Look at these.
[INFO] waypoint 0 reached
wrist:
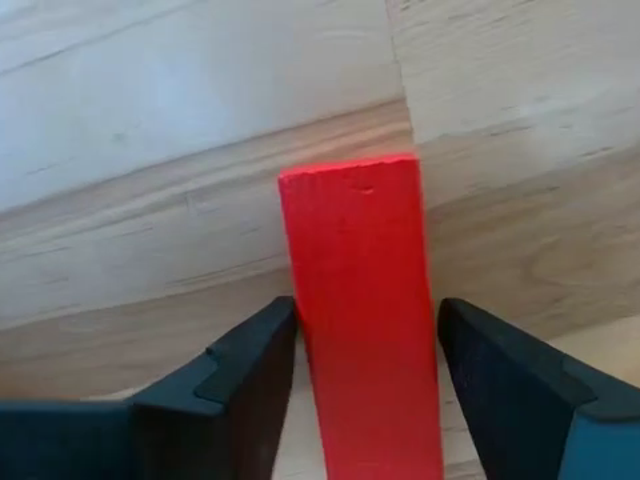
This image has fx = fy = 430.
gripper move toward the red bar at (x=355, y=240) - Left by 0.7 cm, up by 2.6 cm, back by 1.4 cm
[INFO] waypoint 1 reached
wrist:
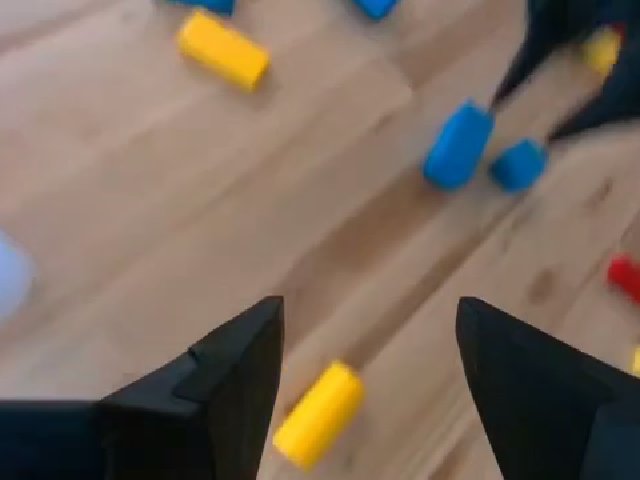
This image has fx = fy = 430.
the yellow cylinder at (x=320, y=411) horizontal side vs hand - Left
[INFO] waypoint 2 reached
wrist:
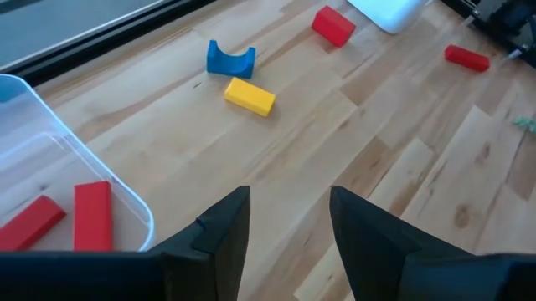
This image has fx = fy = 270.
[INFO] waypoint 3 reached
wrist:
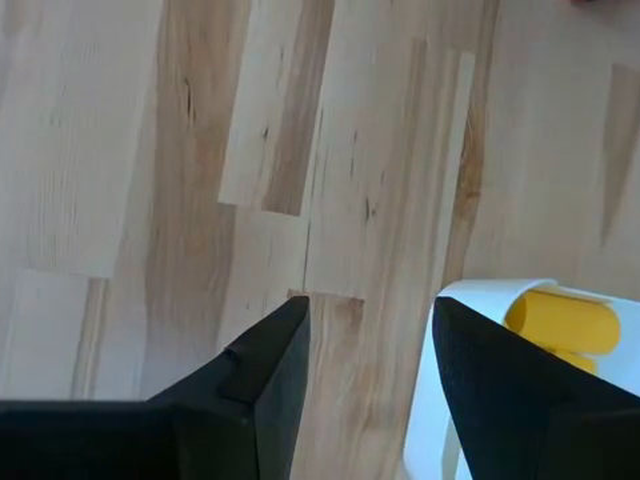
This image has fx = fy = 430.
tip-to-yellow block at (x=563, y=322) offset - Right by 11.1 cm, down by 6.4 cm, forward by 10.8 cm
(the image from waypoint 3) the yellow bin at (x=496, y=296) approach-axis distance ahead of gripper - 7.2 cm
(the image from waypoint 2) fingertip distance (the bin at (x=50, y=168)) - 28.8 cm
